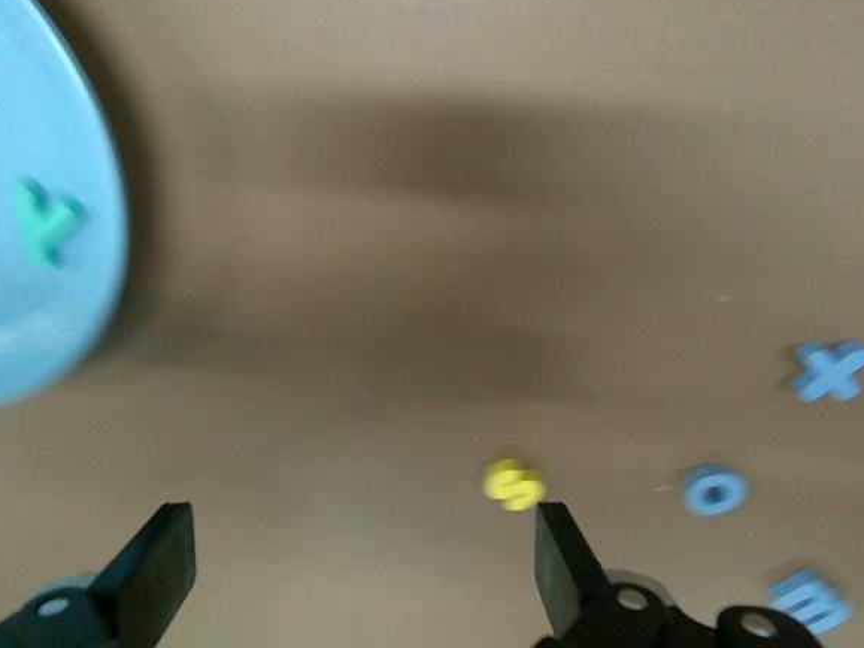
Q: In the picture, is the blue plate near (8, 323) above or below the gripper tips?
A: Above.
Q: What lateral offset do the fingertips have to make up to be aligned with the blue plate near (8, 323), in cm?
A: Left by 15.7 cm.
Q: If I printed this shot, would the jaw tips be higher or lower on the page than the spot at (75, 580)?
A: Higher.
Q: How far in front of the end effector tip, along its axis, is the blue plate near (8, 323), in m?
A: Roughly 0.082 m.
